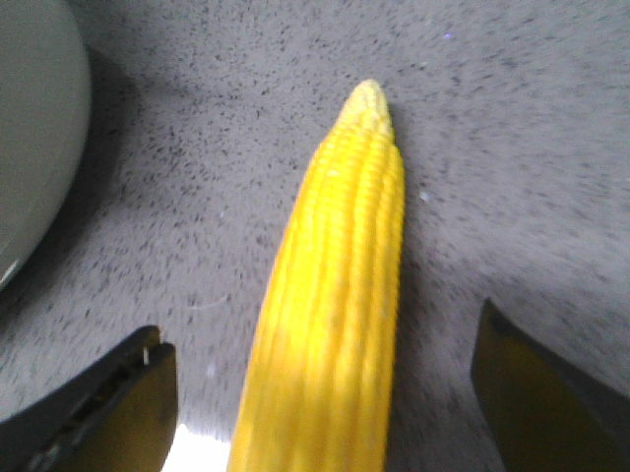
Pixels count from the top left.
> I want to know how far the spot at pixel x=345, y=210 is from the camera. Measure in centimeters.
Looks like 17.2 cm.
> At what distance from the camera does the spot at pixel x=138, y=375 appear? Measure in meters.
The camera is 0.096 m from the spot at pixel x=138, y=375.
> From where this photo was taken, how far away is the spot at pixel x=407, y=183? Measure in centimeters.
22.1 cm or so.
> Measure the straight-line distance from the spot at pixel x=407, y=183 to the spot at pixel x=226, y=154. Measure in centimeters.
~9.0 cm
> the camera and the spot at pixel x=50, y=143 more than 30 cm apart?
No
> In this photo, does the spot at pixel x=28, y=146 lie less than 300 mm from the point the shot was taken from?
Yes
